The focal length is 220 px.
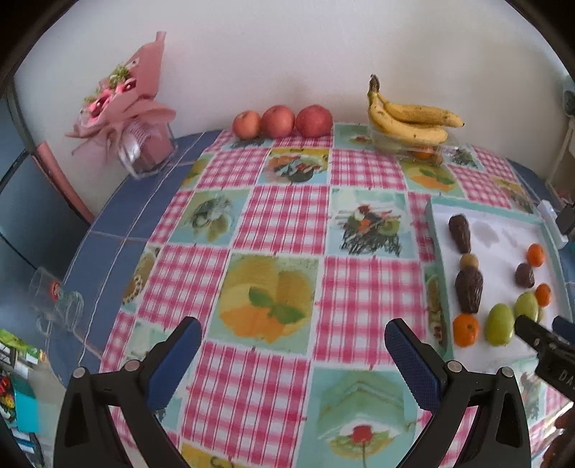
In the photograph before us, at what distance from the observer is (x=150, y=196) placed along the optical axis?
405mm

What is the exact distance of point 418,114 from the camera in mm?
307

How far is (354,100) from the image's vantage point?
1.349 ft

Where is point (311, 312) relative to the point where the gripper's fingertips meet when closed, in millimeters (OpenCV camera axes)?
(22, 29, 103)

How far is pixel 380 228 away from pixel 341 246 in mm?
62

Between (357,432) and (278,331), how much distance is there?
138mm

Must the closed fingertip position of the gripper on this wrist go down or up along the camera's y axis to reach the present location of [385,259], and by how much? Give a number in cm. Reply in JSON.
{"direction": "up", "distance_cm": 2.7}

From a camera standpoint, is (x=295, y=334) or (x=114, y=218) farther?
(x=114, y=218)

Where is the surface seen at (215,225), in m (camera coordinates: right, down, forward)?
(-0.116, -0.043, 0.323)

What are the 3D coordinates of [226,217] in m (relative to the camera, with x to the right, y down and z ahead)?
(-0.100, -0.055, 0.328)

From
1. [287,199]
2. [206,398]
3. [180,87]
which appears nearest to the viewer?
[206,398]

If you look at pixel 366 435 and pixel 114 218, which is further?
pixel 114 218

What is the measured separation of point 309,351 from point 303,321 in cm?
3.3

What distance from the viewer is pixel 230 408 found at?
18.0 cm

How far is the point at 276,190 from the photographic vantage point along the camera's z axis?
0.344m

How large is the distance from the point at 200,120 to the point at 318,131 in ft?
1.171

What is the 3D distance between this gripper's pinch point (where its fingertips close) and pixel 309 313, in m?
0.109

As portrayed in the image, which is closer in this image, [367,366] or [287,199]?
[367,366]

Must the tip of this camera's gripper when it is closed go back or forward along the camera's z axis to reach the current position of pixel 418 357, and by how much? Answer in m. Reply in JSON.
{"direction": "back", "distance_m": 0.061}

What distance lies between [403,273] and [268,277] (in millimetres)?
164

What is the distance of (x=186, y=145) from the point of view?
511mm

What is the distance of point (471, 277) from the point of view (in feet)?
0.620

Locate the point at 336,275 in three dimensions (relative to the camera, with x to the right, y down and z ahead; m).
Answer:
(0.053, 0.025, 0.254)

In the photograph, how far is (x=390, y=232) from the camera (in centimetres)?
27.6

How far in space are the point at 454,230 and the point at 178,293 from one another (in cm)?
38.1

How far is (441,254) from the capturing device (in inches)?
8.37

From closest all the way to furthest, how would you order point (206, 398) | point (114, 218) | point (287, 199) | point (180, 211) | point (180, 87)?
point (206, 398) → point (287, 199) → point (180, 211) → point (114, 218) → point (180, 87)
